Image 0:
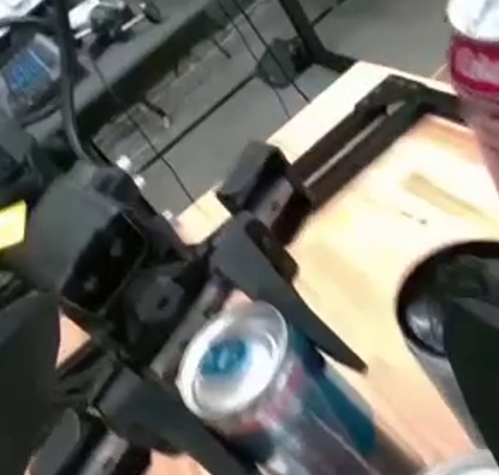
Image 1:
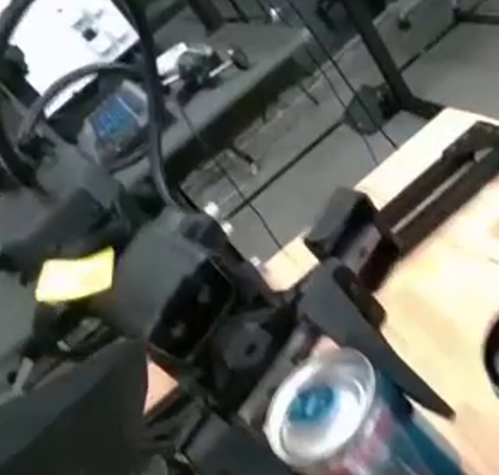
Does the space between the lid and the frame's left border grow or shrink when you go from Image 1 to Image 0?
shrink

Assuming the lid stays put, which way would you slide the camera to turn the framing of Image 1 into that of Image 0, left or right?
right

